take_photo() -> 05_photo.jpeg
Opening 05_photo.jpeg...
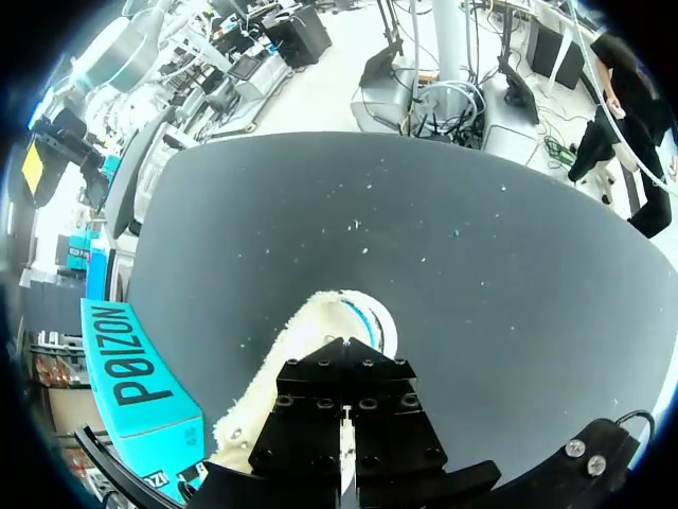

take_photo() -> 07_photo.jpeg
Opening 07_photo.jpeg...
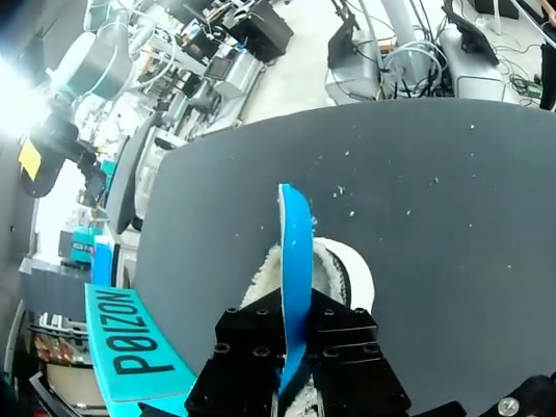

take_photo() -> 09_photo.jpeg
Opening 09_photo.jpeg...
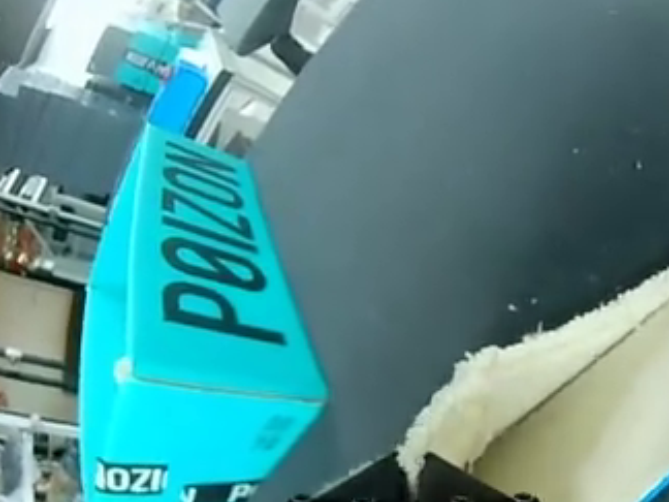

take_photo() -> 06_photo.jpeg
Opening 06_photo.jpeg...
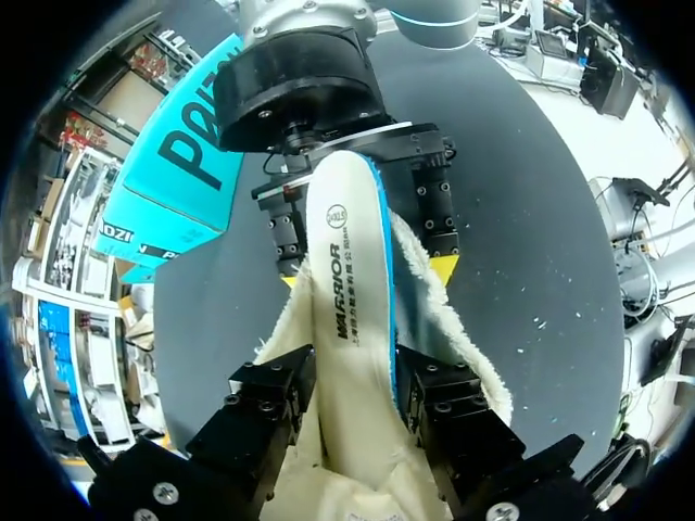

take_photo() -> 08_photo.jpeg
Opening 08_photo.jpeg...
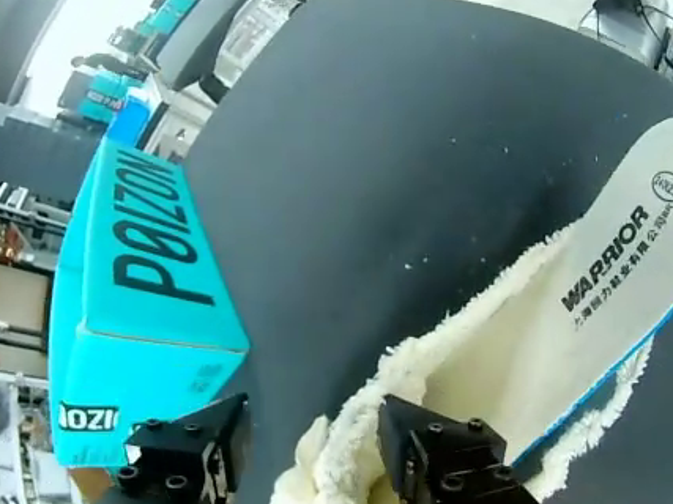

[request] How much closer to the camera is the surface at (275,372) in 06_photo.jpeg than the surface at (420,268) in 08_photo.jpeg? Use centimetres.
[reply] 13.5
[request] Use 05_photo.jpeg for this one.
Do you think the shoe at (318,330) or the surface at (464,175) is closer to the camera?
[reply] shoe at (318,330)
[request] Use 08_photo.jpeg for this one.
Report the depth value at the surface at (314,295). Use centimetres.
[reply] 26.4
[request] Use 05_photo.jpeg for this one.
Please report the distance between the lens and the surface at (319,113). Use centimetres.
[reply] 119.0
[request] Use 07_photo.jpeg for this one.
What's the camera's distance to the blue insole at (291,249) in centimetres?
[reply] 7.9
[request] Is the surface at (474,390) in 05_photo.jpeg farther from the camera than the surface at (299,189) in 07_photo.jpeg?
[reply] no
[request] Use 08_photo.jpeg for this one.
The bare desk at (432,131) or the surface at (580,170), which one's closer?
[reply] surface at (580,170)
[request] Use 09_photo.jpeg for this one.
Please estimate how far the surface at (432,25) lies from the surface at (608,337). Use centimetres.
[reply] 34.7
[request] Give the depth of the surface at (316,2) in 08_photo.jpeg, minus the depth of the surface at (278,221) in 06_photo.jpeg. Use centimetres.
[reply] 29.5
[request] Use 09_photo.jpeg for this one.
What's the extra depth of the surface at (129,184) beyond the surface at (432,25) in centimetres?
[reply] 17.3
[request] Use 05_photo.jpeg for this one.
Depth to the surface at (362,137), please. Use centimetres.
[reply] 20.7
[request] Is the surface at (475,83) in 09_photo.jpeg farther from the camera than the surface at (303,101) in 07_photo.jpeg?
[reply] no
